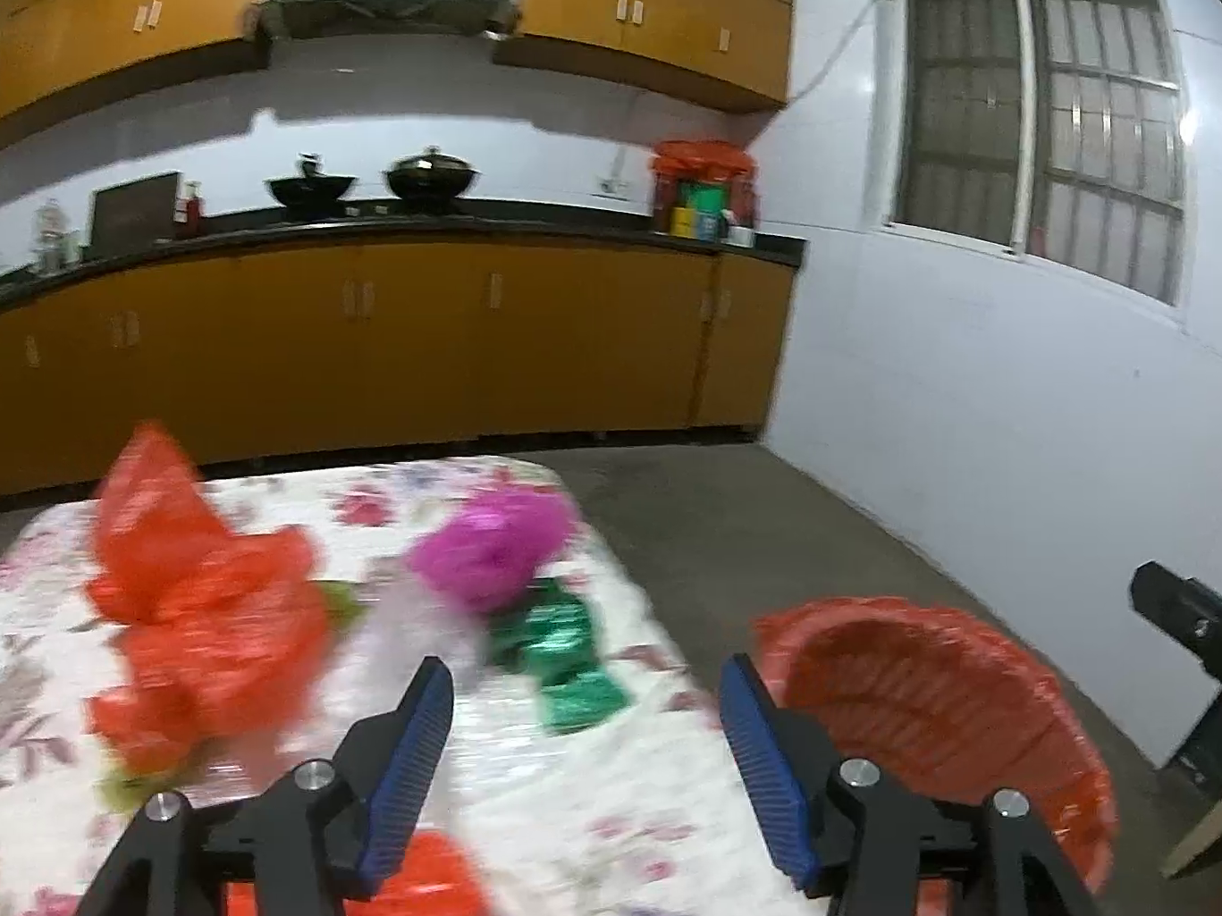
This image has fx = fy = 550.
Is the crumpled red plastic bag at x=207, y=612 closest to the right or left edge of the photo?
Left

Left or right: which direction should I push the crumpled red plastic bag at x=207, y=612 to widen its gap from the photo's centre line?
Left

